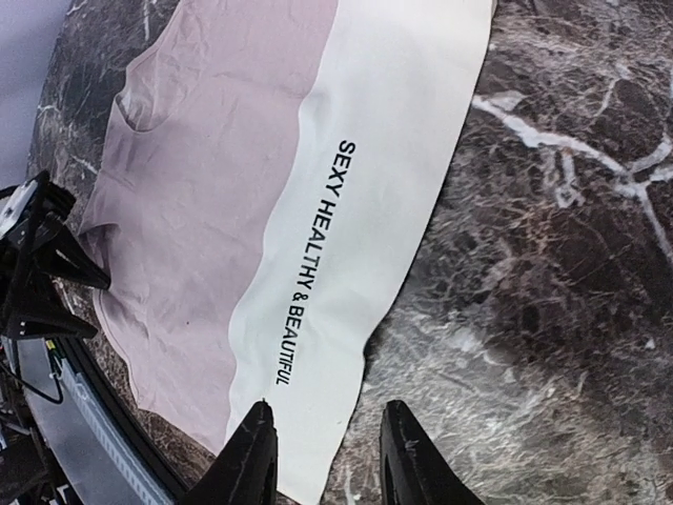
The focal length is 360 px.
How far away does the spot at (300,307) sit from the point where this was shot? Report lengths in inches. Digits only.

6.8

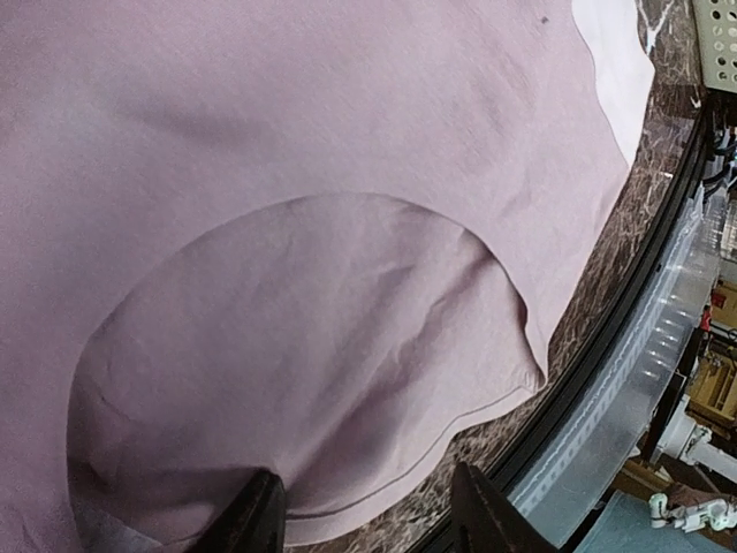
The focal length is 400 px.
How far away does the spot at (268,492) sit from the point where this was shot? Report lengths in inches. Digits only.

3.1

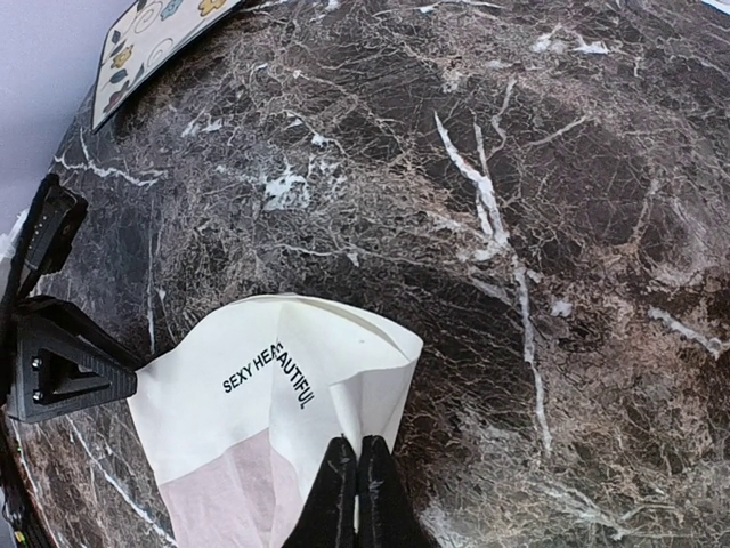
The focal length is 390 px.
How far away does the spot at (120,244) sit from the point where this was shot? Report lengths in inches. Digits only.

10.9

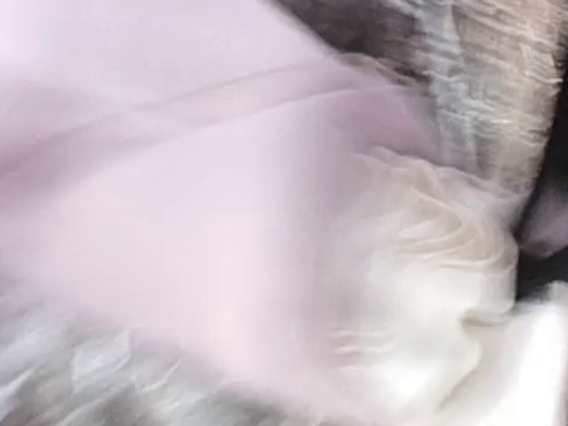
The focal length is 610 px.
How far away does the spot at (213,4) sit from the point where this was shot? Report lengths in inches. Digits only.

6.0

